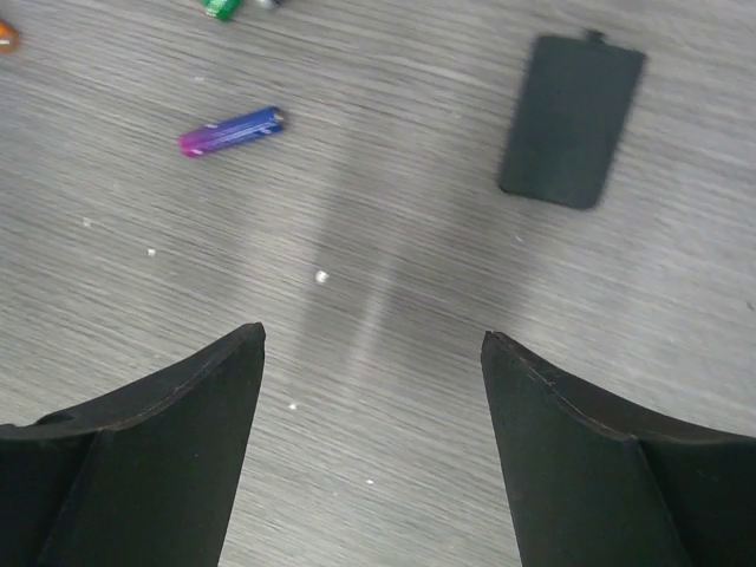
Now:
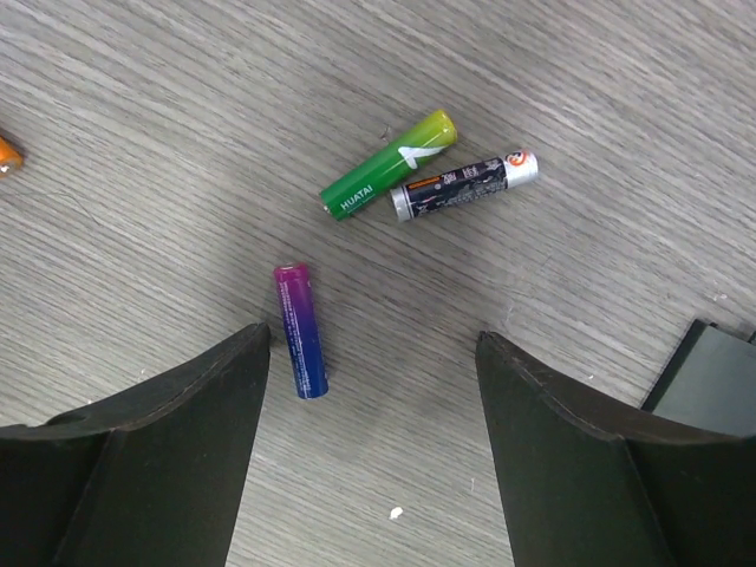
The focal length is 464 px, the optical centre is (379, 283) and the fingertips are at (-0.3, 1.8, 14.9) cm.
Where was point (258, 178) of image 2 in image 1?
[164, 9]
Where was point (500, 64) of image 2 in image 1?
out of view
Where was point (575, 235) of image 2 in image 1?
out of view
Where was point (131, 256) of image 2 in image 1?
[94, 94]
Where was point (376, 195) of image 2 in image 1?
out of view
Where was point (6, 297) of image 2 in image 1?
[22, 146]
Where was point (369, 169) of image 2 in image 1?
out of view
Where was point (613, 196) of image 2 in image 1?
out of view
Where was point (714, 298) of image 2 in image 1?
[547, 14]
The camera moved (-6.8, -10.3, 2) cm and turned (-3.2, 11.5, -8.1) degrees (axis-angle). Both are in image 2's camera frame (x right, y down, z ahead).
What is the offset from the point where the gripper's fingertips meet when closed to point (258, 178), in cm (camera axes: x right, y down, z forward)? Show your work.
Same point in image 1: (164, 9)
Lens distortion: small
Corrected for the turn = (164, 9) rotated by (3.2, -11.5, 8.1) degrees = (78, -103)
Parallax in y = -103 - 178 = -281 px
Pixels from centre = -103 - 283 = -386 px
Depth = (focal length · move down - pixels from centre · move ahead) / parallax = (464 · (-10.3) - (-386) · 2) / (-281) = (-4779.2 - (-772)) / (-281) = -4007.2 / (-281) = 14.3 cm
Right of the camera = (x - centre x) · depth / focal length = (258 - 379) · 14.3 / 464 = -3.7 cm
Down from the camera = (y - centre y) · depth / focal length = (178 - 283) · 14.3 / 464 = -3.2 cm
From the fingertips = (right, down, depth) - fingertips = (-3.7, -3.2, 14.3) - (-0.3, 1.8, 14.9) = (-3.4, -5.0, -0.6) cm
Is that point where the fingertips would close? no
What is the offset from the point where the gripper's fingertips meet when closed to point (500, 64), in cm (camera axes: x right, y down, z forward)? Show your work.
Same point in image 1: out of view, so can't triangulate
Depth ≈ 13.2 cm
Right of the camera = (x - centre x) · depth / focal length = (500 - 379) · 13.2 / 464 = 3.4 cm
Down from the camera = (y - centre y) · depth / focal length = (64 - 283) · 13.2 / 464 = -6.2 cm
From the fingertips = (right, down, depth) - fingertips = (3.4, -6.2, 13.2) - (-0.3, 1.8, 14.9) = (3.7, -8.0, -1.7) cm
Is that point where the fingertips would close? no
